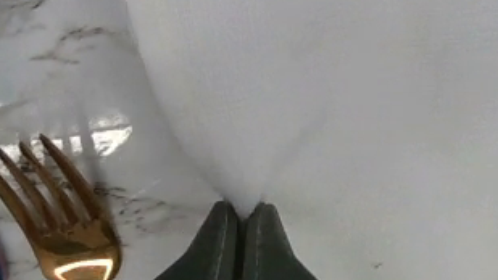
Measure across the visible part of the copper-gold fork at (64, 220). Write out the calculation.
Physical span ≈ 2.3 cm
Edge pixels: (29, 242), (100, 199)
Apparent span = sqrt((100 - 29)^2 + (242 - 199)^2) = 83 px
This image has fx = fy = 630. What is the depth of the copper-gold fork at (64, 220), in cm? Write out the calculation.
Distance from the camera = focal length * physical span / apparent span = 630 * 2.3 / 83 = 17.5 cm
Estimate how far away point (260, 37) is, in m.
0.16
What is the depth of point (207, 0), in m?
0.16
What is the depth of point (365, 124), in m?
0.17
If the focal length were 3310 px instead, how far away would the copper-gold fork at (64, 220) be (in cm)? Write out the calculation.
Distance from the camera = focal length * physical span / apparent span = 3310 * 2.3 / 83 = 91.7 cm
